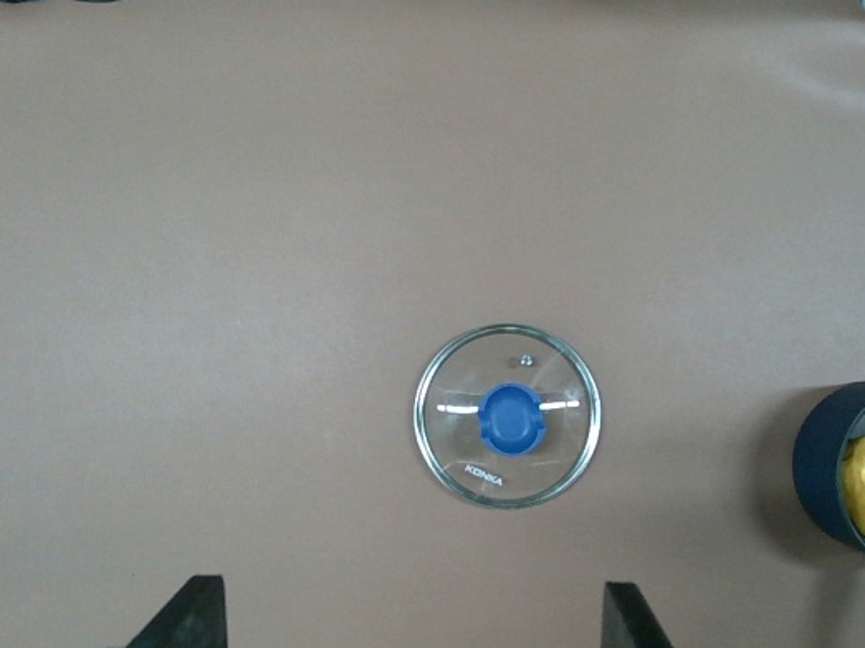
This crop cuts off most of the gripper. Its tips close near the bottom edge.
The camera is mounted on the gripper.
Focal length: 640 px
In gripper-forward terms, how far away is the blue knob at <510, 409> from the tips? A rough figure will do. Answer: approximately 0.39 m
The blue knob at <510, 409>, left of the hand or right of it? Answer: right
